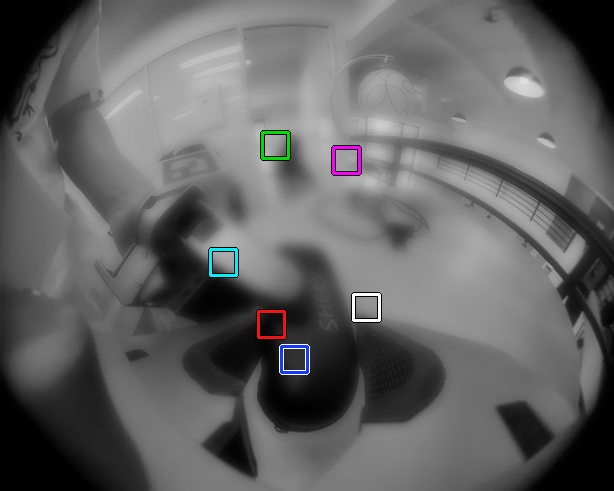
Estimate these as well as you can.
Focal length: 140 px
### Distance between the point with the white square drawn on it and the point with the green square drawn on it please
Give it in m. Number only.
4.381

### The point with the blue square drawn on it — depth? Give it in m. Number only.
0.060

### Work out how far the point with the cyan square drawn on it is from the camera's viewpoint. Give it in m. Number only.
0.077

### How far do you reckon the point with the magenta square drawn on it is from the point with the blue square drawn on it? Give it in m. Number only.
1.954

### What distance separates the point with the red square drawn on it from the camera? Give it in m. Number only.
0.091

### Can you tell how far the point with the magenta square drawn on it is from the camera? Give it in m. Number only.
1.603

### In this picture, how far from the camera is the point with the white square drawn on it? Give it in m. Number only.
0.180

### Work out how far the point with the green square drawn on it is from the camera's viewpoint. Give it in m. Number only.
3.418

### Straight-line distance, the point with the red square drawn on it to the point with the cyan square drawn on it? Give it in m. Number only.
0.052

